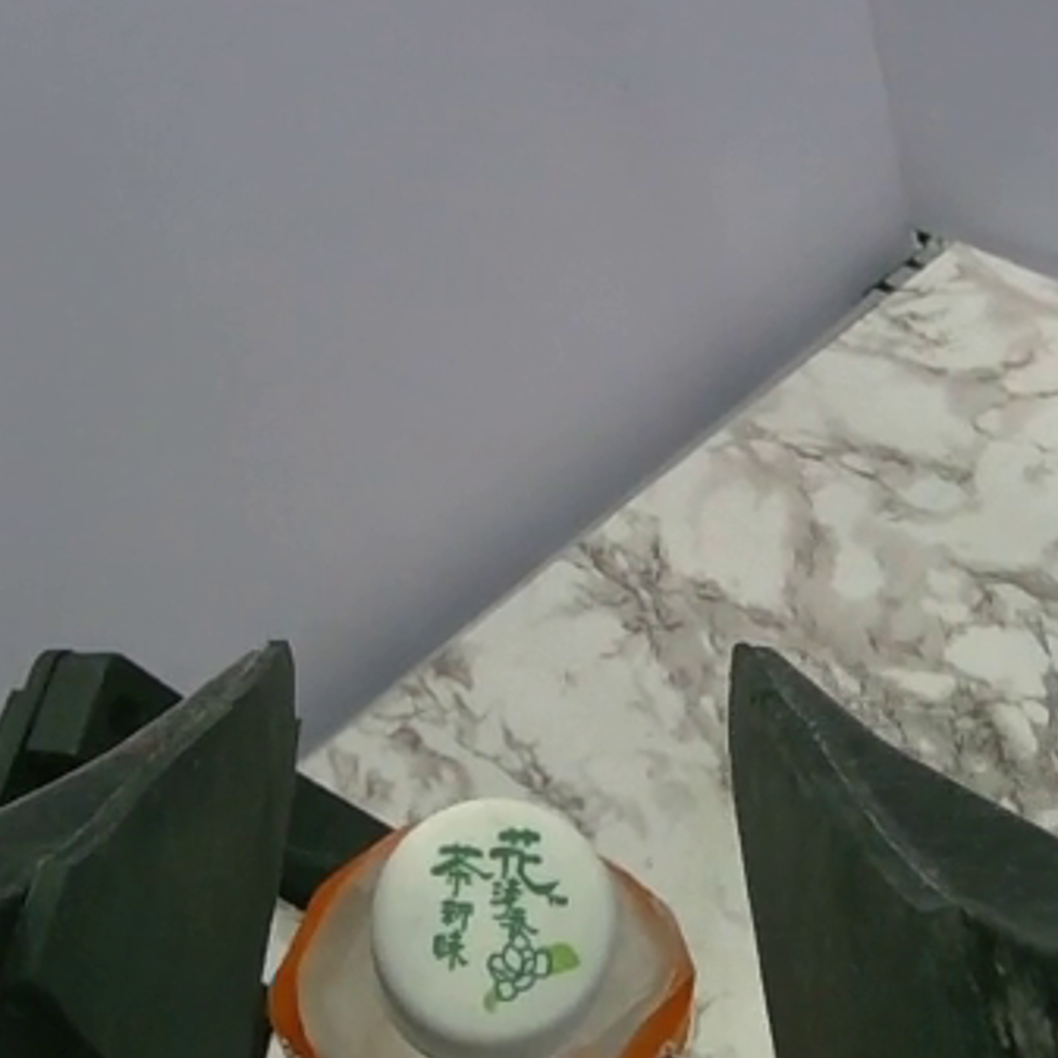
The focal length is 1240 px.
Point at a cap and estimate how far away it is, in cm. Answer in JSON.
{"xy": [494, 899], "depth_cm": 16.5}
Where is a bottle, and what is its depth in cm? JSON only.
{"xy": [478, 1003], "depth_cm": 15.8}
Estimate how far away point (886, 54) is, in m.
0.83
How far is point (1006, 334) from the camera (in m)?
0.82
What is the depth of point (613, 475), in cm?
87.4
